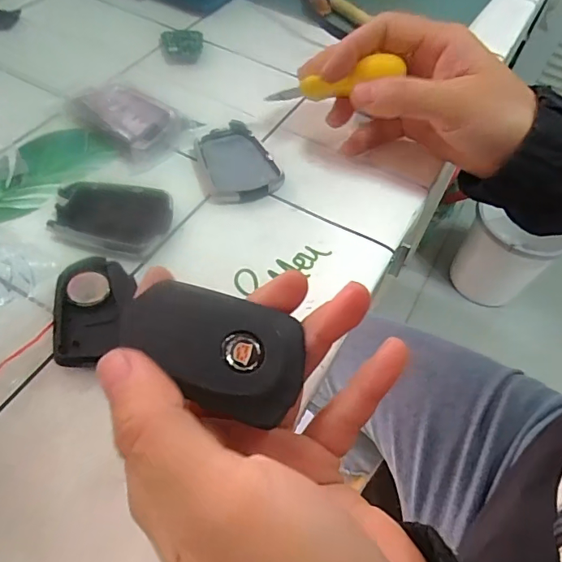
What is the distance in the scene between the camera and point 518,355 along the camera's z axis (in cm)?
109.6

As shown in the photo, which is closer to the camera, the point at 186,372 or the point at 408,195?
the point at 186,372

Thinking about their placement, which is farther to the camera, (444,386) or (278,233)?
(444,386)

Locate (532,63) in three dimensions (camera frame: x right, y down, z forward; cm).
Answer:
(63.2, -54.6, 115.8)

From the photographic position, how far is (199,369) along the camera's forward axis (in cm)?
13.7

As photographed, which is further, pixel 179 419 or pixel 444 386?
pixel 444 386

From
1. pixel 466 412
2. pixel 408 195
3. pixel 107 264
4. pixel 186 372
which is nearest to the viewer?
pixel 186 372

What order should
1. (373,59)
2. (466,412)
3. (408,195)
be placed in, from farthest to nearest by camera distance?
(466,412) → (408,195) → (373,59)

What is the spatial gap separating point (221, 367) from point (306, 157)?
179 mm

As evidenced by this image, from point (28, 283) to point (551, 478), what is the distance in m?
0.31

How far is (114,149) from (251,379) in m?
0.19

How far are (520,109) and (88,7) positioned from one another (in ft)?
1.11

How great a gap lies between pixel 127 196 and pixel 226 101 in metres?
0.11

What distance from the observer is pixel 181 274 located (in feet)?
0.75

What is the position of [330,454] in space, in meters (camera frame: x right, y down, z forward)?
(0.016, 0.057, 0.152)

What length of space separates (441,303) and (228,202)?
3.218 feet

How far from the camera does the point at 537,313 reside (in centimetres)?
109.5

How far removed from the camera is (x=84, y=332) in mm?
201

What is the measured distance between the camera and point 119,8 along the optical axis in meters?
0.37

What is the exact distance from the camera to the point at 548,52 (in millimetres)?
1117

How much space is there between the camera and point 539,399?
1.331 ft

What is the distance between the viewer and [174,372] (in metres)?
0.14

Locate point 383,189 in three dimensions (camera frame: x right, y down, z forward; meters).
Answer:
(0.061, -0.054, 0.272)
